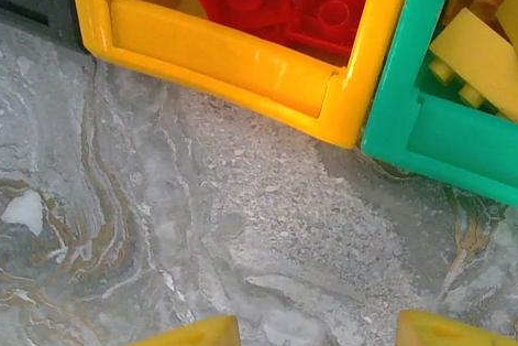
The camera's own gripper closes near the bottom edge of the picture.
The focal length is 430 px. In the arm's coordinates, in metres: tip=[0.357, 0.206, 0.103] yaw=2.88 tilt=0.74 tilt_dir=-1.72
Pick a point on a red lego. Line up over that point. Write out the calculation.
Red lego: pixel (330, 8)
Where the gripper would land: (338, 319)
Error right in the image: about 0.002 m
Error up in the image: about 0.124 m
Image right, in the arm's axes = (cos(yaw), sin(yaw)) = (cos(2.88), sin(2.88)) = (-0.966, 0.259)
Image up, in the arm's axes = (-sin(yaw), cos(yaw)) = (-0.259, -0.966)
Move = error right * image right + error up * image up = 0.002 * (-0.966, 0.259) + 0.124 * (-0.259, -0.966) = (-0.034, -0.119) m
Goal = tip + move = (0.357, 0.206) + (-0.034, -0.119) = (0.323, 0.087) m
Length of the move = sqrt((-0.034)^2 + (-0.119)^2) = 0.124 m
Lined up to begin with (within 0.02 m)? 0.124 >= 0.02, so no
